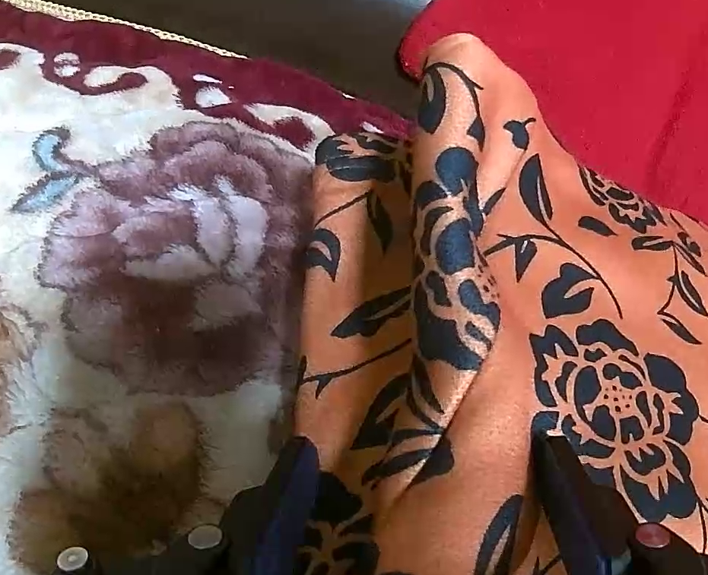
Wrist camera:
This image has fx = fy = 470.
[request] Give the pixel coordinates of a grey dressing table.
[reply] This image doesn't seem to have a grey dressing table in it.
[request] What's the distance from my viewpoint to the surface at (x=518, y=177)?
[reply] 15.9 cm.
[request] Estimate the camera's range to the floral blanket at (x=46, y=260).
[reply] About 14.9 cm from the camera.
[request] Find an orange garment. Give the pixel, then the depth in cm.
[reply] (x=579, y=298), 14.1 cm
[request] How much extra distance from the camera does the surface at (x=287, y=275) have compared with the surface at (x=467, y=303)?
[reply] Something like 7.5 cm.
